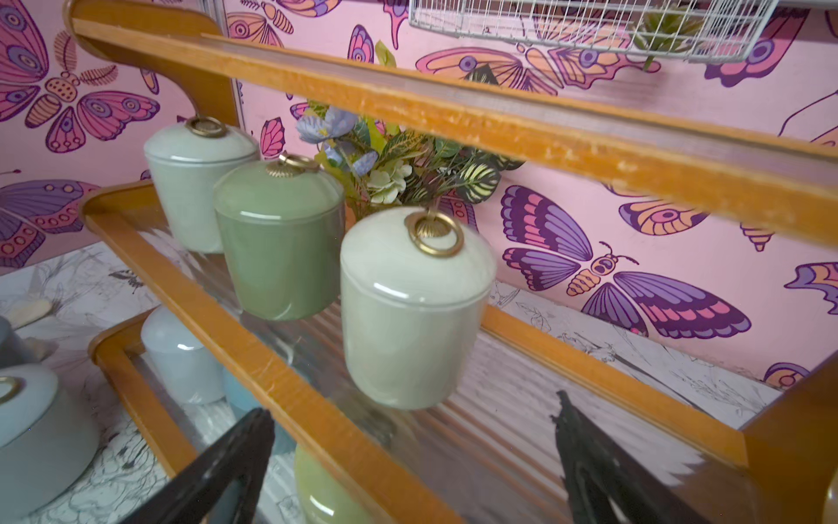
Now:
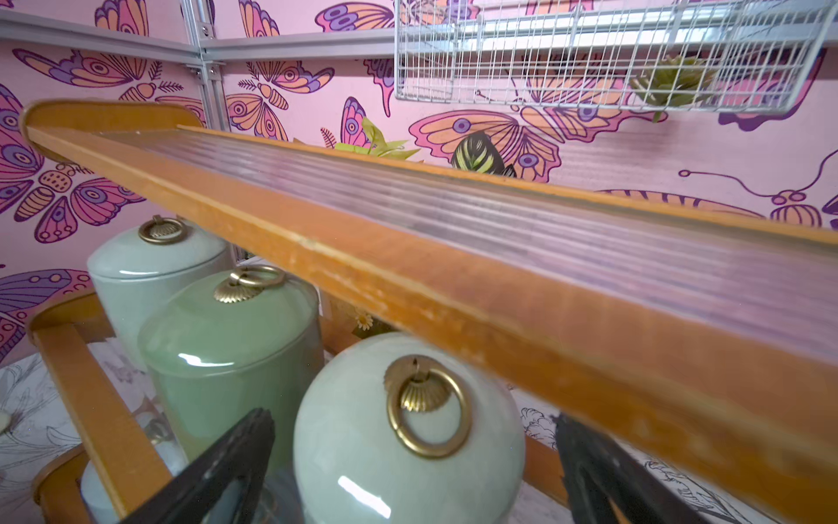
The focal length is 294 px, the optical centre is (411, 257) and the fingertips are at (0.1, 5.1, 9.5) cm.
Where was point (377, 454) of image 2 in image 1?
[403, 254]
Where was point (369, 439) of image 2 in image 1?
[395, 250]
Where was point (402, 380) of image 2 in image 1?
[417, 218]
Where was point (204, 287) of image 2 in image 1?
[252, 169]
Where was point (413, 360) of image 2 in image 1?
[426, 209]
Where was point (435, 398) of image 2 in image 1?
[440, 231]
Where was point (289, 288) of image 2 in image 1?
[320, 177]
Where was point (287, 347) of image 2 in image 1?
[323, 214]
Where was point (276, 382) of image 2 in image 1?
[313, 242]
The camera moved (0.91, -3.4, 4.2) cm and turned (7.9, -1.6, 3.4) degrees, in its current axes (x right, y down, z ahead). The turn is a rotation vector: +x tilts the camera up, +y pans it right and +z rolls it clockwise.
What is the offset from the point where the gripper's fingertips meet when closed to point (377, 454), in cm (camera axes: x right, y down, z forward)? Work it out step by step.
In image 1: (403, 254)
Lens distortion: small, but non-square pixels can throw off triangulation
Depth by eye ≈ 8.3 cm
Right of the camera ≈ -1.0 cm
Down from the camera ≈ 5.2 cm
Offset = (right, down, depth) − fingertips = (-1.0, 5.2, 8.3) − (0.1, 5.1, 9.5) = (-1.1, 0.1, -1.2) cm
If I closed now, would that point be between the fingertips? yes
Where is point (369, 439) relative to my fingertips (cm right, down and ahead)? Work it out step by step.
In image 1: (395, 250)
Lens distortion: small, but non-square pixels can throw off triangulation
Depth by eye ≈ 8.6 cm
Right of the camera ≈ -1.2 cm
Down from the camera ≈ 4.9 cm
Offset = (right, down, depth) − fingertips = (-1.2, 4.9, 8.6) − (0.1, 5.1, 9.5) = (-1.3, -0.2, -0.9) cm
If I closed now, would that point be between the fingertips? yes
